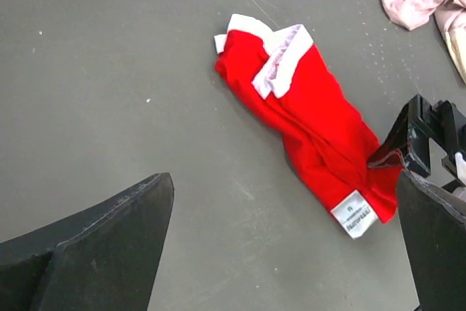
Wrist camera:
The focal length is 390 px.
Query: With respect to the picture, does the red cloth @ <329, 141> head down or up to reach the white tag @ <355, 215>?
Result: down
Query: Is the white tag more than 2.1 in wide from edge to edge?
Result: no
